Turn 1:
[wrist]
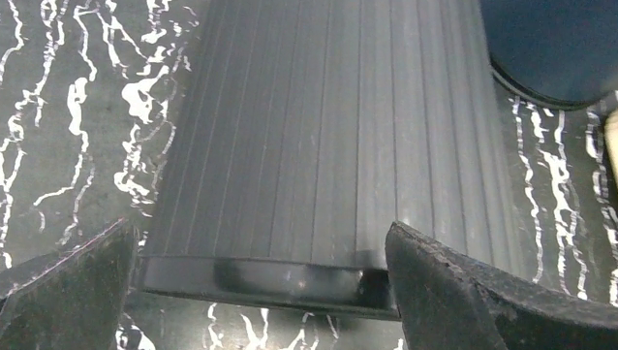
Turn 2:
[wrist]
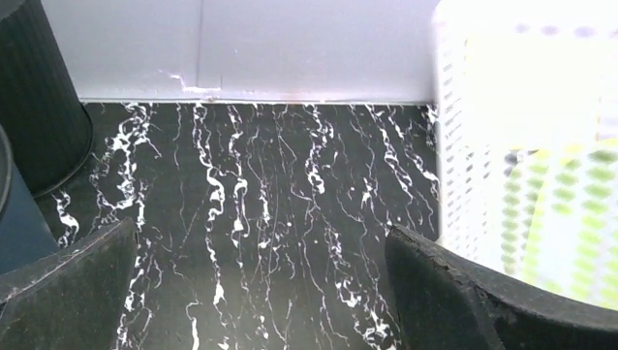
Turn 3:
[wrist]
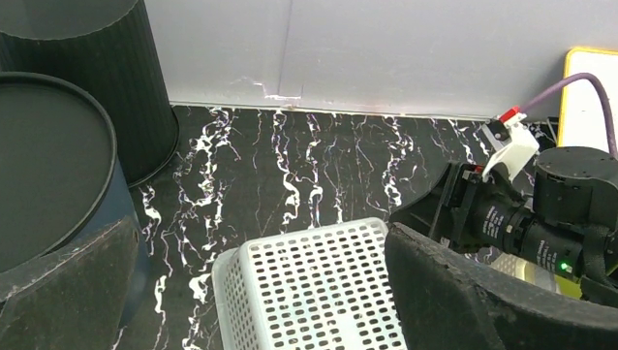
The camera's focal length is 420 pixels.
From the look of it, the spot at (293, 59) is 73.5 cm from the camera.
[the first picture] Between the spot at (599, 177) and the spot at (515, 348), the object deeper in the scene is the spot at (599, 177).
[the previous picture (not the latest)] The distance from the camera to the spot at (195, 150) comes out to 68.9 cm.
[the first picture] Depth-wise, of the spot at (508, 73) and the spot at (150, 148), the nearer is the spot at (150, 148).
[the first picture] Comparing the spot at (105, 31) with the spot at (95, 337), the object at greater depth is the spot at (105, 31).
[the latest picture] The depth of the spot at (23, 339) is 7.0 cm.
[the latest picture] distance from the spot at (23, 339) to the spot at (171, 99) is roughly 74.7 cm
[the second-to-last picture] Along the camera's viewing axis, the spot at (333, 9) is 69.4 cm out.
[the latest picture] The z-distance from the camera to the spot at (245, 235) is 62.4 cm.
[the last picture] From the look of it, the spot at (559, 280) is 42.7 cm from the camera.
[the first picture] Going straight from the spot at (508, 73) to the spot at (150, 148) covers 38.4 cm.
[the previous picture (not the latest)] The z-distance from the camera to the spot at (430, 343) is 11.5 cm.
